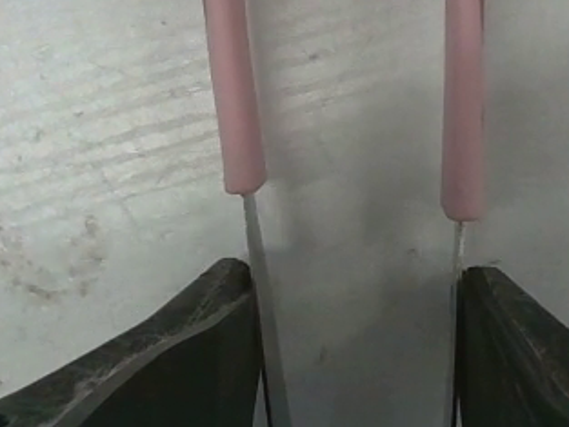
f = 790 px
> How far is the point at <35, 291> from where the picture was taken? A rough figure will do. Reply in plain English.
16 cm or so.
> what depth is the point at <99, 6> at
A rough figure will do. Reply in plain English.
Maybe 15 cm.
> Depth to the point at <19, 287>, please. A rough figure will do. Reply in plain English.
It's 16 cm away.
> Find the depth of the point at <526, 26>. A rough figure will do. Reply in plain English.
Approximately 15 cm.
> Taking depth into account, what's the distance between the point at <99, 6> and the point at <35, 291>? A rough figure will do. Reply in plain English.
They're about 6 cm apart.
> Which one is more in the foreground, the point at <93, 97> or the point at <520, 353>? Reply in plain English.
The point at <520, 353>.
